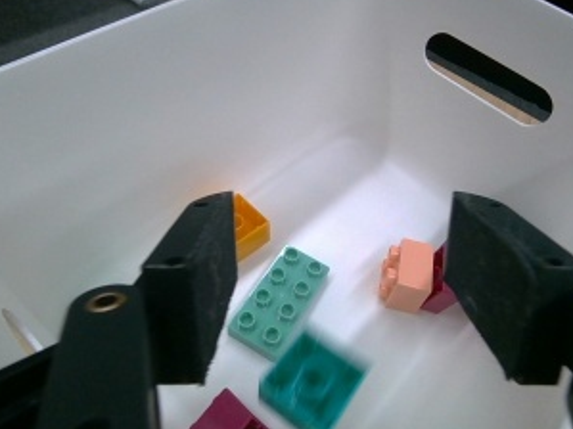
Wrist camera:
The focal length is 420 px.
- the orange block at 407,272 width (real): 27 mm.
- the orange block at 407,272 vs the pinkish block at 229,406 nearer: The pinkish block.
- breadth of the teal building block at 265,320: 29 mm.
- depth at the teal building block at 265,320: 226 mm.
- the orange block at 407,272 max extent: 42 mm.
